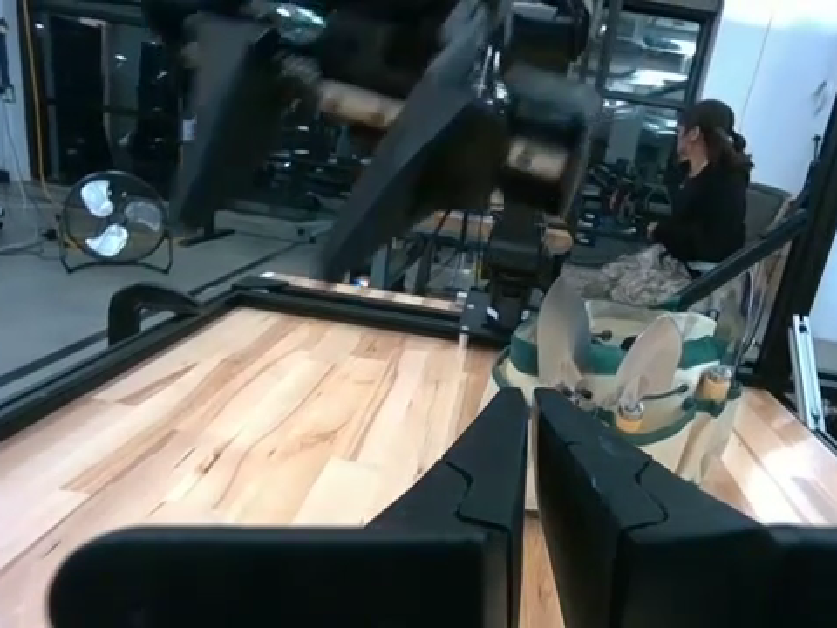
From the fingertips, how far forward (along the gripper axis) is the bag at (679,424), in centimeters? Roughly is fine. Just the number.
26
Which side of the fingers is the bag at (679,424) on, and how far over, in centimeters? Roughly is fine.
13 to the right
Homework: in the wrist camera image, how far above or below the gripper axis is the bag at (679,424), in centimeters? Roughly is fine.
15 down
